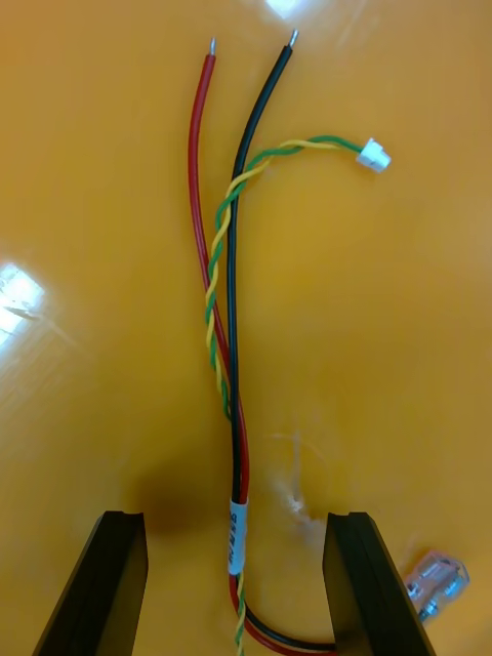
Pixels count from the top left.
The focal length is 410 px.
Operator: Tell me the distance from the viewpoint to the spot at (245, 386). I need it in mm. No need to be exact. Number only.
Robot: 97
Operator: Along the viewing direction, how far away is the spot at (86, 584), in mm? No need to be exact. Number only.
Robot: 79
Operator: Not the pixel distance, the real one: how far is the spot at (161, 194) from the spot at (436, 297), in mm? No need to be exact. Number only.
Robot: 65
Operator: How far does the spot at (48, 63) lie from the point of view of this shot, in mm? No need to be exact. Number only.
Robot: 75
